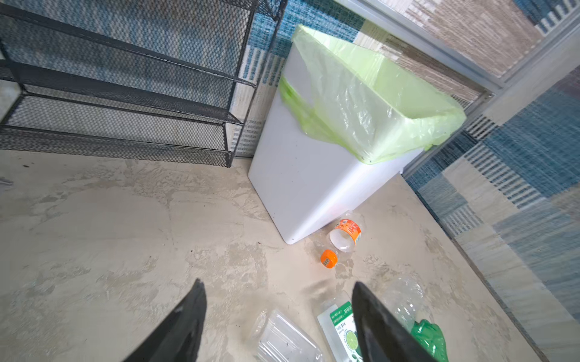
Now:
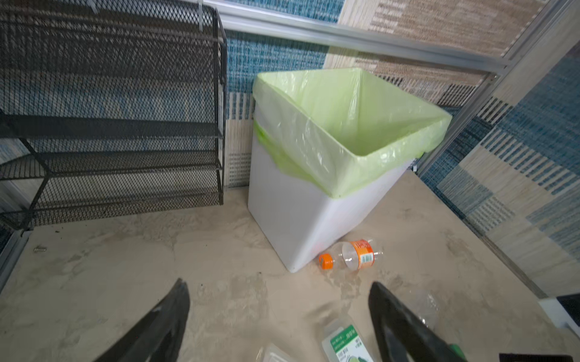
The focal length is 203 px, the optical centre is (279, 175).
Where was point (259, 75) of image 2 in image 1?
[300, 27]
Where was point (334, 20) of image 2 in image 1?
out of view
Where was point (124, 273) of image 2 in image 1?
[110, 224]
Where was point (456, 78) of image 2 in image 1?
[458, 90]
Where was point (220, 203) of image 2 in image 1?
[225, 164]
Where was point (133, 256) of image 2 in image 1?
[121, 208]
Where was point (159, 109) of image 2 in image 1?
[174, 47]
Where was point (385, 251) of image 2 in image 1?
[375, 240]
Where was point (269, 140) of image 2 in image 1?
[300, 101]
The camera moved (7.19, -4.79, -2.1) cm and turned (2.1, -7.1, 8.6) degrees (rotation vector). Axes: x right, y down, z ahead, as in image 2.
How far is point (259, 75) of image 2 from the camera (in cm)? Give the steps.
Match in image 1: (300, 27)
Lens distortion: small, but non-square pixels can throw off triangulation
Estimated depth ≈ 31.7 cm
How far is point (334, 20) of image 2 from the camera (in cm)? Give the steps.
Match in image 1: out of view, so can't triangulate
Estimated depth ≈ 38.3 cm
